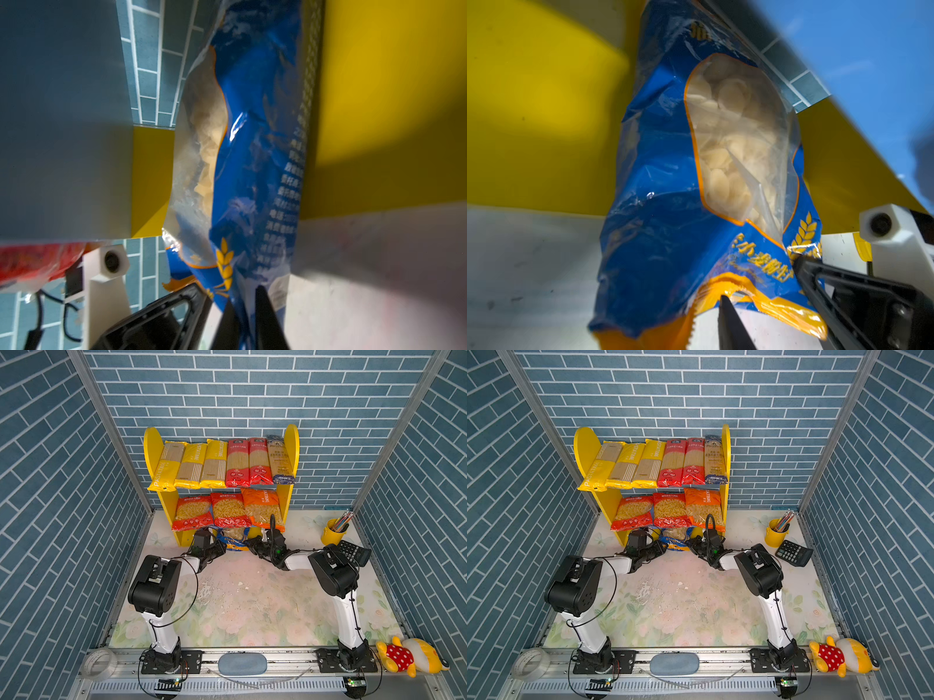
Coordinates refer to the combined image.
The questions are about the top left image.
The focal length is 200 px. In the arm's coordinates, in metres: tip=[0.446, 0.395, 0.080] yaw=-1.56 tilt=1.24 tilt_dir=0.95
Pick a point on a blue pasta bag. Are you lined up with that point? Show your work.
Blue pasta bag: pixel (258, 121)
Going straight down, the gripper lands at: (338, 276)
Error right in the picture ≈ 0.014 m (measured in the arm's xy plane; from this camera angle, the point appears left of the landing spot)
Error up in the picture ≈ 0.076 m
Picture right, in the arm's axes = (cos(yaw), sin(yaw)) = (cos(-1.56), sin(-1.56)) = (0.011, -1.000)
Picture up, in the arm's axes = (-sin(yaw), cos(yaw)) = (1.000, 0.011)
Move = error right × picture right + error up × picture up = 0.014 × (0.011, -1.000) + 0.076 × (1.000, 0.011) = (0.076, -0.013) m
New position = tip + move = (0.446, 0.395) + (0.076, -0.013) = (0.522, 0.382) m
Length of the move = √(0.076² + (-0.013)²) = 0.077 m
Lined up (within 0.02 m)? 0.077 ≥ 0.02, so no
